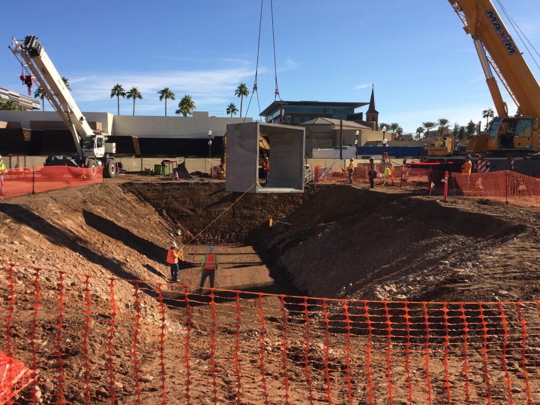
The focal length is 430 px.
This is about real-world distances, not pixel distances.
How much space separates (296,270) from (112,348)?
11.6 meters

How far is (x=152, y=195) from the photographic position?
2642 centimetres

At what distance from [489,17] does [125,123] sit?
45.4m

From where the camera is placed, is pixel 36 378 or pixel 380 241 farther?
pixel 380 241

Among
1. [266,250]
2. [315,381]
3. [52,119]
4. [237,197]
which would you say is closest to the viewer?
[315,381]

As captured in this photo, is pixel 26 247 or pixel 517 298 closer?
pixel 517 298

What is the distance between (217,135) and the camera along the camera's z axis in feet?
189

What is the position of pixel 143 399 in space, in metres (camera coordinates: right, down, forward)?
(-1.71, 2.66, 5.74)

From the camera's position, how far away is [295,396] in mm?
6199

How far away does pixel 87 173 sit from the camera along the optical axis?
25.3 meters

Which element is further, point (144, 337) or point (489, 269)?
point (489, 269)

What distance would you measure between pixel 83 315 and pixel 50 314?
560mm

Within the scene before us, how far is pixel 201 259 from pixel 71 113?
13796 millimetres

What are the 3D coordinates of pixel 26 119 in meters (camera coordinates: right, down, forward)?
(-30.35, -10.33, 52.91)

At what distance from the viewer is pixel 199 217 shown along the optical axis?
84.6 feet

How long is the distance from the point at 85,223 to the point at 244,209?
1070 cm

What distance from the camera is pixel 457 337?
23.2 ft

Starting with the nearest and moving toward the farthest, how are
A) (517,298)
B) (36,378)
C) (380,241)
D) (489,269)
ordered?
(36,378) < (517,298) < (489,269) < (380,241)

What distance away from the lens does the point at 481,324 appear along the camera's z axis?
6988mm

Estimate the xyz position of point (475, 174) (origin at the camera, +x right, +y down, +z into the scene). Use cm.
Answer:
(964, -130, 1991)

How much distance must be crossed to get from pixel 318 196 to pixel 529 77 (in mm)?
13000

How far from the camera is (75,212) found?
17844mm

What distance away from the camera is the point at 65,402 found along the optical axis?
212 inches
